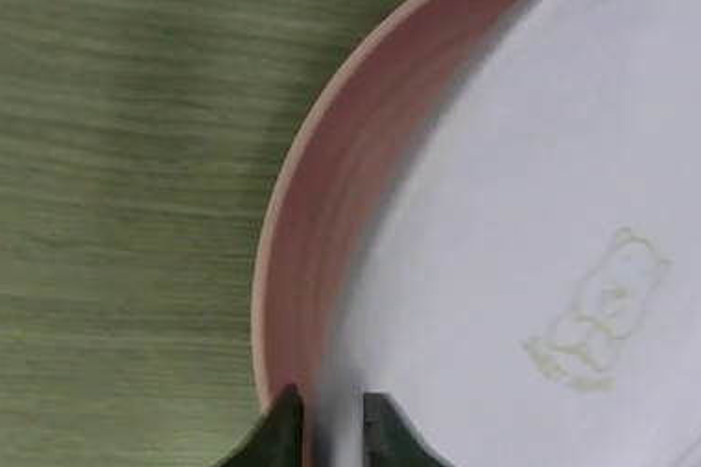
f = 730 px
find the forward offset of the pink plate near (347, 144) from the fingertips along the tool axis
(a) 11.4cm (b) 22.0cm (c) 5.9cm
c
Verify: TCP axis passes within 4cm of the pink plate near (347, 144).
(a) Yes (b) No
a
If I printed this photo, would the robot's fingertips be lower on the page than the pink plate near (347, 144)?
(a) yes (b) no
a
